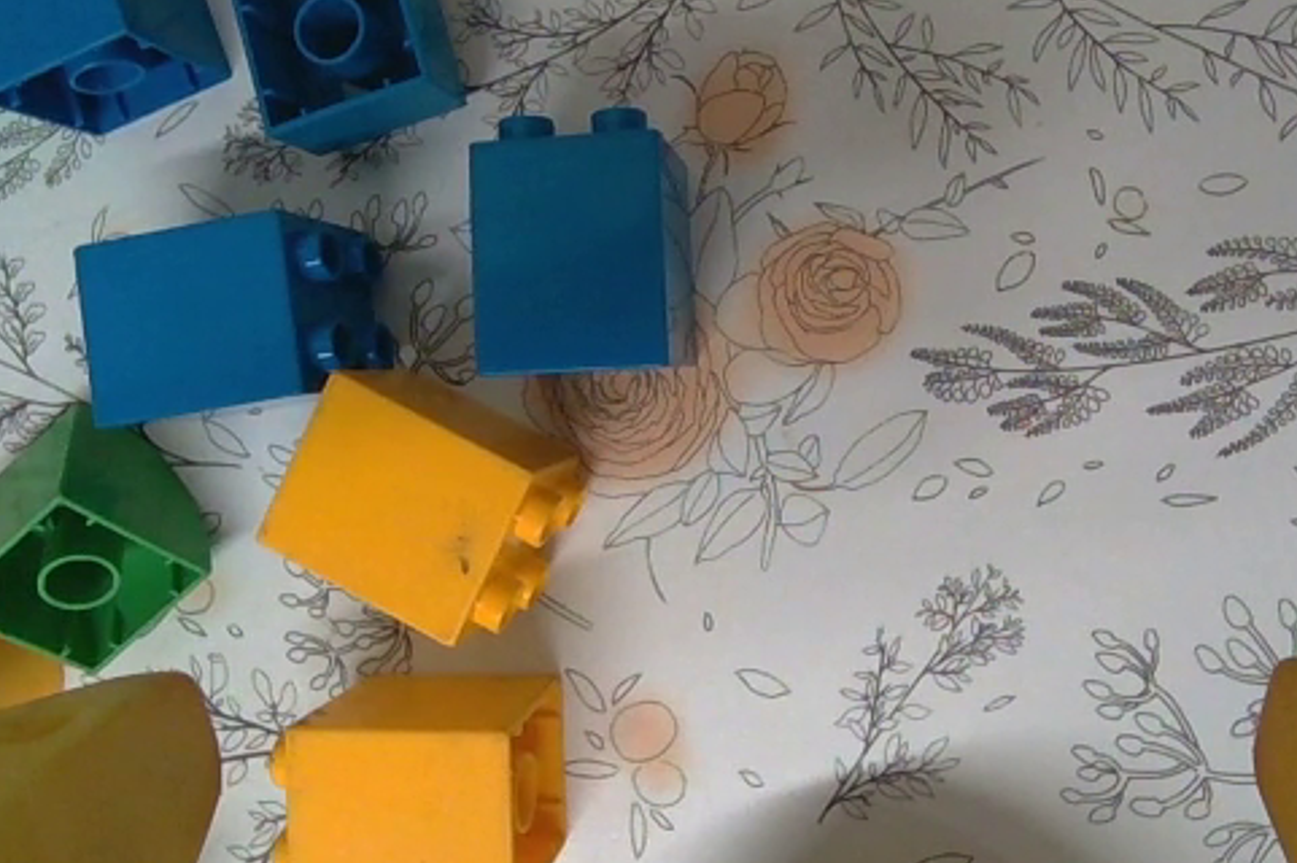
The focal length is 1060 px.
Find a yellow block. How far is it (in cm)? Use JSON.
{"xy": [427, 786], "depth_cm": 16.9}
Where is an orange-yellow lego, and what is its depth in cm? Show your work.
Position in the image: (421, 497)
Edges: (300, 445), (545, 564)
Size in the image = √((545 − 300)² + (564 − 445)²) = 272 px
Physical size ≈ 4.7 cm
Distance from the camera = focal length × physical size / size in the image = 1060 × 4.7 / 272 = 18.3 cm
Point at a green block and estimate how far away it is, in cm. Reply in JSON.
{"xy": [79, 543], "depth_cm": 18.9}
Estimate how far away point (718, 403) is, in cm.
19.7
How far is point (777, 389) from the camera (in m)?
0.196
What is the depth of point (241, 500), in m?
0.207
